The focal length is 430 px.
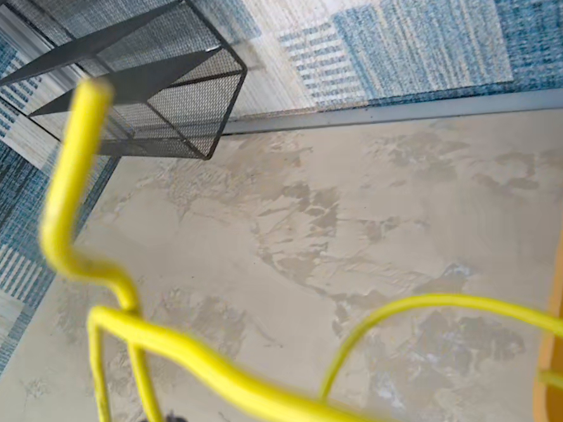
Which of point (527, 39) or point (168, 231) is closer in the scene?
point (527, 39)

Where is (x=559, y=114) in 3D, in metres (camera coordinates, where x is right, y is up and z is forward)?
(0.206, 0.071, 0.407)

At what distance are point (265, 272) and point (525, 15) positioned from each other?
29.4 centimetres

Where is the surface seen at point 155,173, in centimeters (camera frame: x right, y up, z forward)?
(-20.5, 5.7, 67.1)

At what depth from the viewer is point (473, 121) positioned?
0.439 meters

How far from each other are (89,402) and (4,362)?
0.335m

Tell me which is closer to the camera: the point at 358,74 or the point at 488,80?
the point at 488,80

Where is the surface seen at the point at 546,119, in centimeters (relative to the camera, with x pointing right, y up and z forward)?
(19.8, 6.8, 40.9)

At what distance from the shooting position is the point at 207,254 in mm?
517

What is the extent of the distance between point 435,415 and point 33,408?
1.626 feet

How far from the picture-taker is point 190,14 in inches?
20.03

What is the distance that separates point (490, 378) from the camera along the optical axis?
0.330 m

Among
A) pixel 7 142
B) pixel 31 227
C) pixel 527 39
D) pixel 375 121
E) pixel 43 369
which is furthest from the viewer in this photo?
pixel 31 227

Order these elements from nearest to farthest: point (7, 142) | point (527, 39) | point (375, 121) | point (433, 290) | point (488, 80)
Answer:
1. point (433, 290)
2. point (527, 39)
3. point (488, 80)
4. point (375, 121)
5. point (7, 142)

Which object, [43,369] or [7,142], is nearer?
[43,369]

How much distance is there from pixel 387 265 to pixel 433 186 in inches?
3.07

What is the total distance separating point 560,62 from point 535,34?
3.3 cm

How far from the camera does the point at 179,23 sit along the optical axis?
1.730ft

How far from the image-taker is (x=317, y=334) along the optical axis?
1.311ft

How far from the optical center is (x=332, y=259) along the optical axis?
0.431 meters

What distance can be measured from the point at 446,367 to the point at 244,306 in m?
0.183

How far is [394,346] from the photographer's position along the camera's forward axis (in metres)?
0.366

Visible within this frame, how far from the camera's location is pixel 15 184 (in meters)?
0.676
